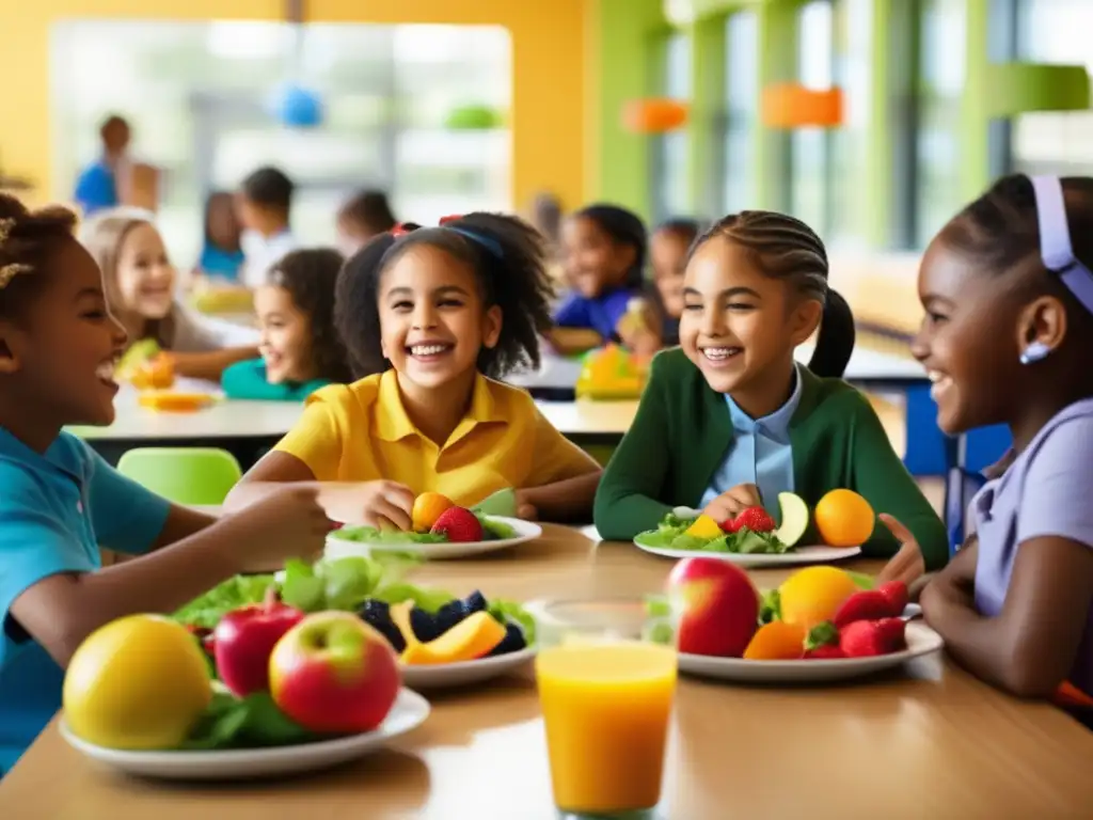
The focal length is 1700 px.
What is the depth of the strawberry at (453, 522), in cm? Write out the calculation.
Opposite edges: (430, 529), (483, 529)
True size ~ 5.9 cm
Size in the image = 483 - 430 = 53 px
Distance from the camera = focal length * true size / size in the image = 1700 * 5.9 / 53 = 189.2 cm
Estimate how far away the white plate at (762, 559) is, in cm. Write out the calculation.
Opposite edges: (633, 540), (858, 554)
True size ~ 23.9 cm
Size in the image = sqrt((858 - 633)**2 + (554 - 540)**2) = 225 px
Distance from the camera = focal length * true size / size in the image = 1700 * 23.9 / 225 = 180.6 cm
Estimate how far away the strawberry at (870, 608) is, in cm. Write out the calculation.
Opposite edges: (835, 614), (907, 599)
True size ~ 5.9 cm
Size in the image = sqrt((907 - 835)**2 + (614 - 599)**2) = 74 px
Distance from the camera = focal length * true size / size in the image = 1700 * 5.9 / 74 = 135.5 cm
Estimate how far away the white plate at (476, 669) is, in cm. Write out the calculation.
Opposite edges: (402, 679), (531, 661)
True size ~ 9.7 cm
Size in the image = sqrt((531 - 402)**2 + (679 - 661)**2) = 130 px
Distance from the camera = focal length * true size / size in the image = 1700 * 9.7 / 130 = 126.8 cm
